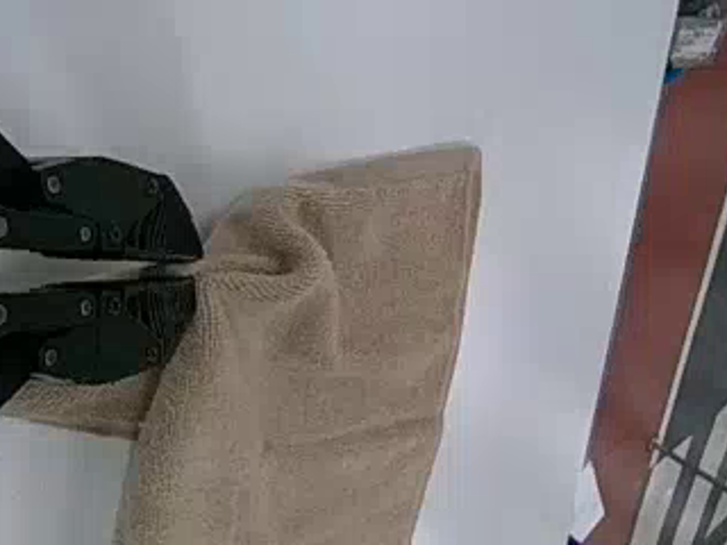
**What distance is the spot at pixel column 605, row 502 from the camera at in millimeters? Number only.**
3124

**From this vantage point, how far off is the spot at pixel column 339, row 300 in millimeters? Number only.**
291

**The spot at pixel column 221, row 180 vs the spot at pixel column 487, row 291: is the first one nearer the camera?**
Yep

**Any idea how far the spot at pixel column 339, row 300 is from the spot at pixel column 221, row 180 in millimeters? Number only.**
99

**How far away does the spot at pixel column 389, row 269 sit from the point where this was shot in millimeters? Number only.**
309

